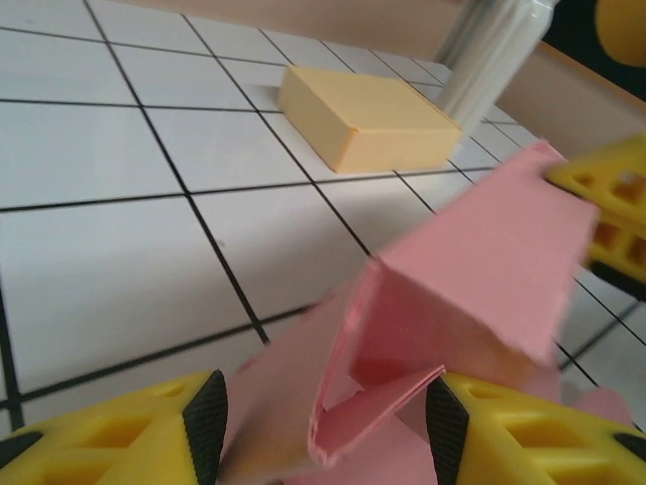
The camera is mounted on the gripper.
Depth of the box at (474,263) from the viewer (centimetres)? 9.9 centimetres or so.
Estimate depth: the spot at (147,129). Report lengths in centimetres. I'd say 28.1 centimetres.
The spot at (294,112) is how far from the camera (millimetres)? The camera is 357 millimetres from the spot at (294,112).
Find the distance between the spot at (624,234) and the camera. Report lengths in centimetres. 14.3 centimetres, roughly.
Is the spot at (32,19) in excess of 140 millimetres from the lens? yep
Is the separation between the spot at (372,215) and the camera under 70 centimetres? yep
